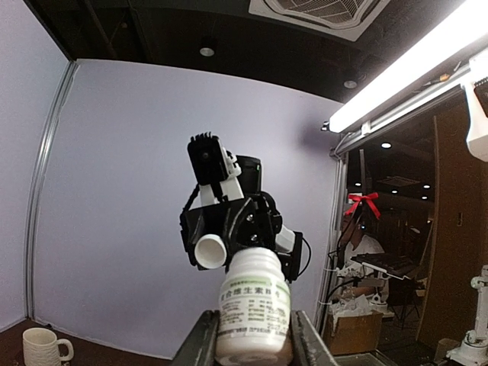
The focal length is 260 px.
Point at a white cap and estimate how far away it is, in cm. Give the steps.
Pixel: (210, 253)
Opposite edges: (194, 251), (226, 251)
Apparent size = 226 - 194 = 32 px
Real size ~ 2.5 cm
Depth = focal length * real size / apparent size = 260 * 2.5 / 32 = 20.3 cm
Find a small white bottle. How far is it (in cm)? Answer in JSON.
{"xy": [253, 337], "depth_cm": 7.2}
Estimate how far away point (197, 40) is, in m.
2.501
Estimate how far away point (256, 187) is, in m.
0.360
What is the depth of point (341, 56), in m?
2.392
